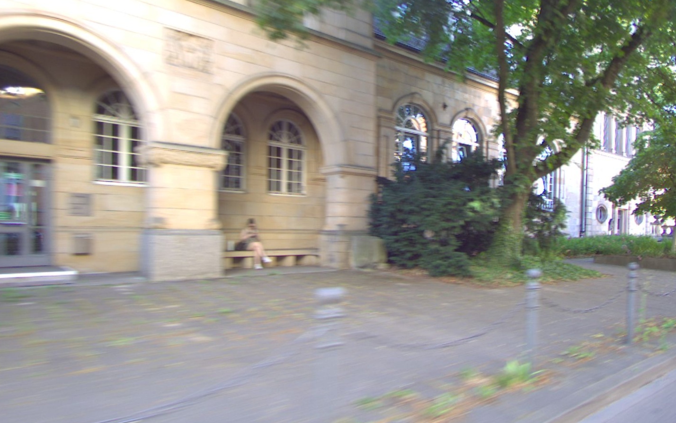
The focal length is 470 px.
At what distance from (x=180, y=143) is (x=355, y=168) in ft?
16.0

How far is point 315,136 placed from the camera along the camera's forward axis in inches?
590

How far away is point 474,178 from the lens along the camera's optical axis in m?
13.3

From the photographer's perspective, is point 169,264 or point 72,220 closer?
point 169,264

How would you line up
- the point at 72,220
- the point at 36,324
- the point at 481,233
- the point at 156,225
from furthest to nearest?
1. the point at 481,233
2. the point at 72,220
3. the point at 156,225
4. the point at 36,324

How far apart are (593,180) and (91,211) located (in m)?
28.1

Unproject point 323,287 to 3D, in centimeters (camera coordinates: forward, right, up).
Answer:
(929, -29, -145)

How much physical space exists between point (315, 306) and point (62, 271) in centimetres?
563

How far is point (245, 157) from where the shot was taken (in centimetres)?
1381

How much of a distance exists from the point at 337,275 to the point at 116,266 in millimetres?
5286

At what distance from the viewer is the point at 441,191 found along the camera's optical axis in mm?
11484

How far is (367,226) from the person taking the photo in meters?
13.5

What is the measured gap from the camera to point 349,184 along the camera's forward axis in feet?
43.1

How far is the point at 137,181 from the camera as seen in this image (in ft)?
39.3

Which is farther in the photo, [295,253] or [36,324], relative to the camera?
[295,253]

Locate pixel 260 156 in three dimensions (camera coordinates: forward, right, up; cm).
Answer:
(1384, -226, 152)

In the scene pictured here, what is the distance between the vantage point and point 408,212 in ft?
37.6

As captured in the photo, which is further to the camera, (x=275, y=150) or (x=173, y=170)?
(x=275, y=150)

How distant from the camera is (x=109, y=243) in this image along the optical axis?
37.1 ft

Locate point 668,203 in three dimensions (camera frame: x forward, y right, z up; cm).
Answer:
(2048, 1471, 37)

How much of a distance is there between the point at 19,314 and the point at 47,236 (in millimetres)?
5038

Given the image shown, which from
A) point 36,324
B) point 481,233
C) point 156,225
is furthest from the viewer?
point 481,233

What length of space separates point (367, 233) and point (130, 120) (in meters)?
6.74
